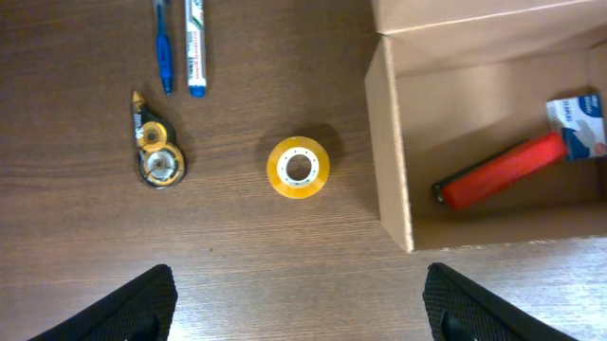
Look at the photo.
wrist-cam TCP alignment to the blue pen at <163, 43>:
13.3 cm left, 5.4 cm up
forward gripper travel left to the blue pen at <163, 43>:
24.4 cm
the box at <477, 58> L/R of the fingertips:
right
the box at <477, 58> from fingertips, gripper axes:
14.4 cm right, 4.5 cm up, 19.7 cm forward
